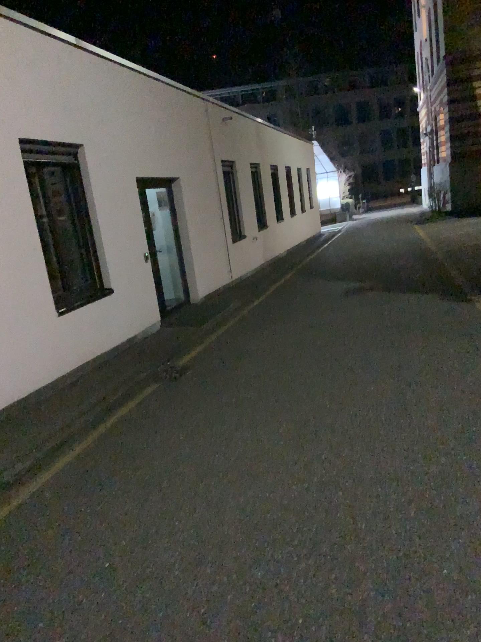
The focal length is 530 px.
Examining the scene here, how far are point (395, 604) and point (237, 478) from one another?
4.18ft

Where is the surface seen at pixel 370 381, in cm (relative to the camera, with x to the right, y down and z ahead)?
(109, 56, 438)

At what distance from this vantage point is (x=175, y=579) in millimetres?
2307

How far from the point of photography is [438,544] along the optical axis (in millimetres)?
2262

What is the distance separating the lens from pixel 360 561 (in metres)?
2.23

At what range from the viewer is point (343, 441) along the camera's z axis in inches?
132

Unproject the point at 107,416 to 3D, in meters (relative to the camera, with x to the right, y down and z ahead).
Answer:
(-1.12, 0.87, 4.52)

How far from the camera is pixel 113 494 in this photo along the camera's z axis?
10.4 feet

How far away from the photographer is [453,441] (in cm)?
313

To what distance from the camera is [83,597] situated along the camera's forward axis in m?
2.30

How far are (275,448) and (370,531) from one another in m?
1.07

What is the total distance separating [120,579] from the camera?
2373mm

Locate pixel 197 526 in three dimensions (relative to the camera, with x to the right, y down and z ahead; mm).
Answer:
(-209, 1074, 2674)

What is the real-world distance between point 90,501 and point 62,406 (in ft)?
6.35

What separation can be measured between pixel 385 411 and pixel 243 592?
1.91 metres

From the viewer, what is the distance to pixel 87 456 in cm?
376
